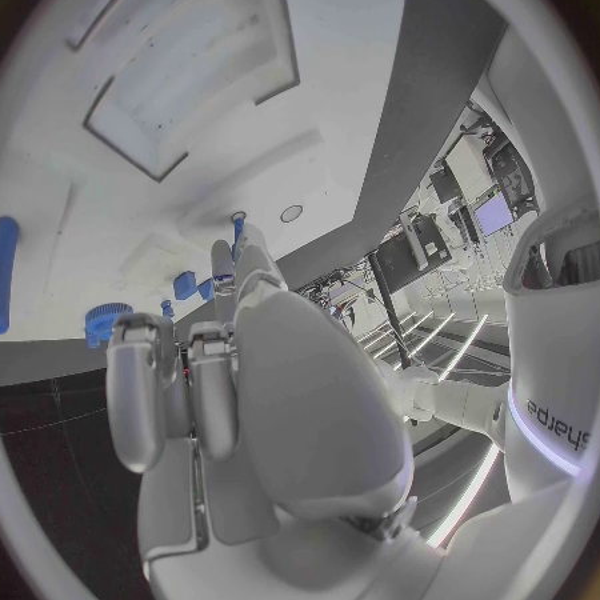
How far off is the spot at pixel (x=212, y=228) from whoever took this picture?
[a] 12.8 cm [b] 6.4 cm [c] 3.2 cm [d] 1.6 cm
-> a
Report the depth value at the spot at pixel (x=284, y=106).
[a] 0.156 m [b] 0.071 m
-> b
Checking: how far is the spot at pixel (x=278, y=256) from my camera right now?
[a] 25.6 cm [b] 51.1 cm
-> a
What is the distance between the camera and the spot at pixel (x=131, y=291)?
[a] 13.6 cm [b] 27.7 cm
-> a
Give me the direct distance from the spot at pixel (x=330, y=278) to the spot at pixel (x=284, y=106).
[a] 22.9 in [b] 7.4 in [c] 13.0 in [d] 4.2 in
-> a
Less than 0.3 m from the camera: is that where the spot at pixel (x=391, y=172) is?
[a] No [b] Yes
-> b
